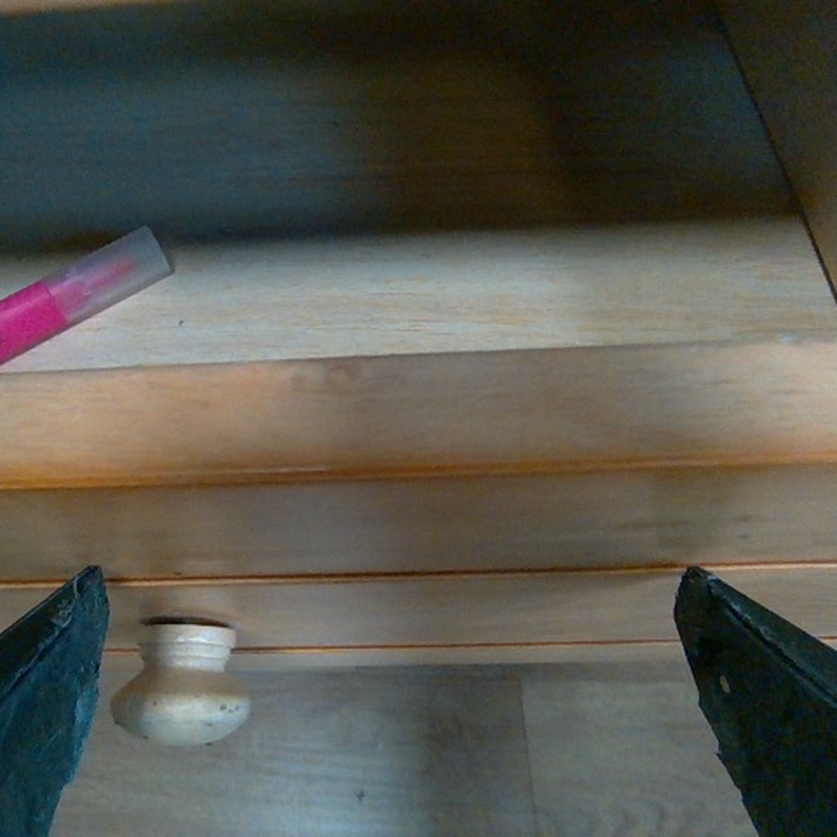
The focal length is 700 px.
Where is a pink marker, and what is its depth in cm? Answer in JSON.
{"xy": [9, 330], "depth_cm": 19.4}
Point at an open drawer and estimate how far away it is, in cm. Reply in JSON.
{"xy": [339, 421], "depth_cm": 7.0}
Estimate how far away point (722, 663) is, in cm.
8.6
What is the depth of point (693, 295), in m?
0.20
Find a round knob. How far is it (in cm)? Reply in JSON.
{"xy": [183, 686], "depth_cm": 10.8}
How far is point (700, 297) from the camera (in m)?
0.20
